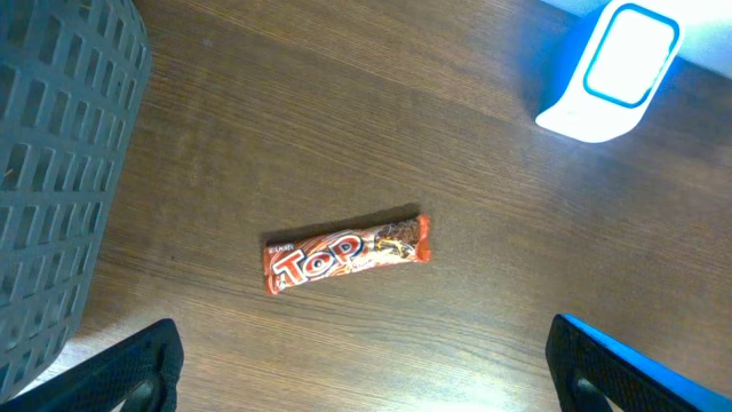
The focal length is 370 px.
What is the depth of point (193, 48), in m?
0.375
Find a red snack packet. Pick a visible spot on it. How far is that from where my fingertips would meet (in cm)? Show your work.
Where the fingertips would meet: pixel (363, 339), depth ≈ 9.5 cm
Red snack packet: pixel (339, 253), depth ≈ 38.2 cm
Ahead = object depth - fingertip depth = 38.2 - 9.5 = 28.7 cm
Right of the fingertips ≈ -2.8 cm
Down from the fingertips ≈ 1.3 cm
Total distance = sqrt(ahead^2 + right^2 + down^2) = sqrt(28.7^2 + (-2.8)^2 + 1.3^2) = 28.9 cm
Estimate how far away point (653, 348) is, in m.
0.459
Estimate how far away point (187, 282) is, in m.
0.374
